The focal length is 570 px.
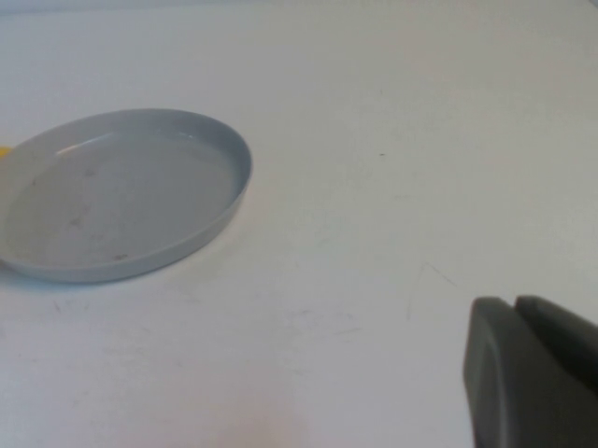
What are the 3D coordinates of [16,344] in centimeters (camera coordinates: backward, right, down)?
(-29.9, -14.7, 5.7)

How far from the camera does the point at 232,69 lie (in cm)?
55.5

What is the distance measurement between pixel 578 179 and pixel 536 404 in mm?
360

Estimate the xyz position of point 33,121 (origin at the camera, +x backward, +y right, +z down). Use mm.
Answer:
(-486, -224, -97)

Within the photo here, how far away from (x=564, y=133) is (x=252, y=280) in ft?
0.910

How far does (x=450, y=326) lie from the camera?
0.298m

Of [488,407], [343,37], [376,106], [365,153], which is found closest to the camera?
[488,407]

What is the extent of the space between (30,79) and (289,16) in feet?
0.959

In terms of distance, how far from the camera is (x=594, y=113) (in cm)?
46.1

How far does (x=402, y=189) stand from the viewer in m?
0.393

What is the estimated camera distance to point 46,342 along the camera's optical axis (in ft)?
0.983

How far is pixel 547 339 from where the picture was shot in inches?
3.76

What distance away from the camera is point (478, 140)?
436 mm

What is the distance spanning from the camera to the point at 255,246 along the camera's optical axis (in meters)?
0.352

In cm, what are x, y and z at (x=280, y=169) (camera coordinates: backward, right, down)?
(-41.8, -1.2, -4.9)

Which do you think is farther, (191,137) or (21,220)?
(191,137)

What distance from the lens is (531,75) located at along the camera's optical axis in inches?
20.45

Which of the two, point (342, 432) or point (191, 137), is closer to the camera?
point (342, 432)

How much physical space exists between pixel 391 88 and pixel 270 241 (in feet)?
0.759

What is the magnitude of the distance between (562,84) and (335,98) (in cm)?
19.9

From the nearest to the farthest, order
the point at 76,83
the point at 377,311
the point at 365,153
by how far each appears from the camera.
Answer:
the point at 377,311
the point at 365,153
the point at 76,83

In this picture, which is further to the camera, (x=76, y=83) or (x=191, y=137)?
(x=76, y=83)

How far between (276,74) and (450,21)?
0.223m
